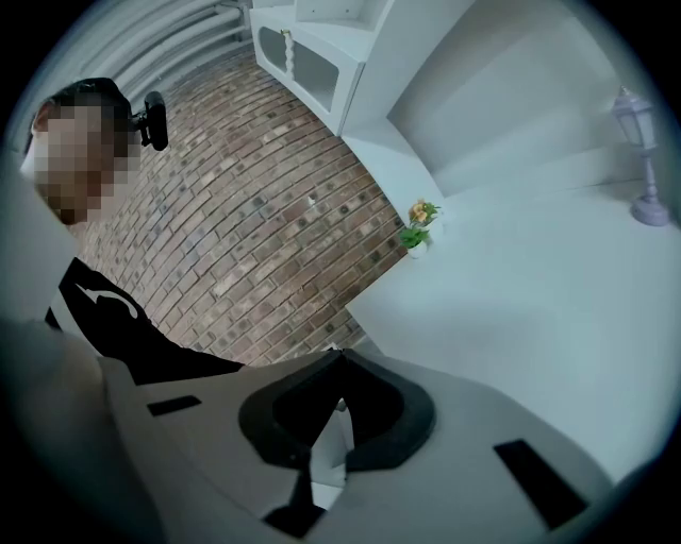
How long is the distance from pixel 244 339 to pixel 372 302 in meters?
0.554

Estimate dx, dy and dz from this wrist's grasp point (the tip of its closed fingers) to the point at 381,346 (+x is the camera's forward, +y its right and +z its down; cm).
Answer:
(16.8, 7.9, 8.4)

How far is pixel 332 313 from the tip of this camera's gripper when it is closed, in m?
0.569

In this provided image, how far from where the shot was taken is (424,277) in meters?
0.367

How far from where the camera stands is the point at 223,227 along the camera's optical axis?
542 millimetres

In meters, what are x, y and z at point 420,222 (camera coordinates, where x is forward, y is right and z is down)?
(0.470, 0.249, -0.156)

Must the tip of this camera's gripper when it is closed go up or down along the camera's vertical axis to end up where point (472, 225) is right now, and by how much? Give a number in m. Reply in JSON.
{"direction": "up", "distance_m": 0.185}

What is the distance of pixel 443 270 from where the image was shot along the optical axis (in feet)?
1.100

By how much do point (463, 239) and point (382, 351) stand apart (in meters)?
0.355

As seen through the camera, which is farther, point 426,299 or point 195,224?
point 195,224

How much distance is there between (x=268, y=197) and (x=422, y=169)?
0.628 meters

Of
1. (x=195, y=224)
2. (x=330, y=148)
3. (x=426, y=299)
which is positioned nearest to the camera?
(x=426, y=299)

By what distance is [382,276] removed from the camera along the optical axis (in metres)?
0.554

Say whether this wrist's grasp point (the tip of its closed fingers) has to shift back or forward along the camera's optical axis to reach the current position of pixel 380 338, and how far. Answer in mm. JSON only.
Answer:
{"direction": "forward", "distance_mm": 191}

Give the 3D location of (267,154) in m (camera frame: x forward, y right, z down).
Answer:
(0.552, -0.310, -0.490)

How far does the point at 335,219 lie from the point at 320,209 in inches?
2.80

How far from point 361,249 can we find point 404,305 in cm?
37.8

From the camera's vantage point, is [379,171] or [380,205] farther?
[380,205]

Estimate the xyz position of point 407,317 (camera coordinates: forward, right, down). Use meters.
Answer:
(0.297, 0.127, 0.089)

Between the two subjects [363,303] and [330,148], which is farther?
[330,148]

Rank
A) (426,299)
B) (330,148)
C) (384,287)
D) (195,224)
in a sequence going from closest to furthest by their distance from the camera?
(426,299), (384,287), (195,224), (330,148)

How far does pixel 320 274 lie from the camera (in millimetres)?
639

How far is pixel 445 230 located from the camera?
0.486 metres

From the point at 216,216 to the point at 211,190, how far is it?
11.8 cm

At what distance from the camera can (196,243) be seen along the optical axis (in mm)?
519

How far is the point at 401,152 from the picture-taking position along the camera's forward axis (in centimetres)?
52.6

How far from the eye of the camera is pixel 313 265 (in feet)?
2.067
